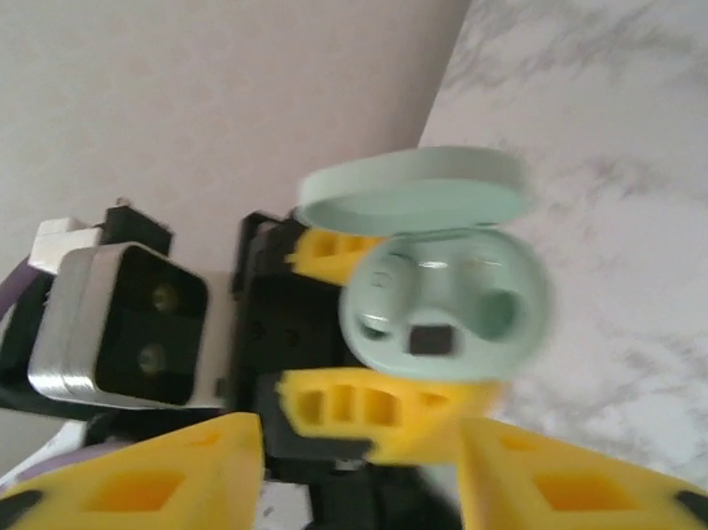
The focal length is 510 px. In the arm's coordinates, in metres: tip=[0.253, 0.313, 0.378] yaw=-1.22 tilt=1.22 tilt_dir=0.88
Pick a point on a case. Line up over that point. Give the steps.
Case: at (448, 305)
Spot straight below the gripper: right of the image
Error right in the image ≈ -0.007 m
Error up in the image ≈ 0.037 m
Image right, in the arm's axes = (cos(yaw), sin(yaw)) = (cos(-1.22), sin(-1.22)) = (0.344, -0.939)
Image up, in the arm's axes = (-sin(yaw), cos(yaw)) = (0.939, 0.344)
Move = error right × image right + error up × image up = -0.007 × (0.344, -0.939) + 0.037 × (0.939, 0.344) = (0.032, 0.019) m
Goal = tip + move = (0.253, 0.313) + (0.032, 0.019) = (0.285, 0.332) m
Length of the move = √(0.032² + 0.019²) = 0.037 m
Lined up before the move (within 0.02 m)? 0.037 ≥ 0.02, so no
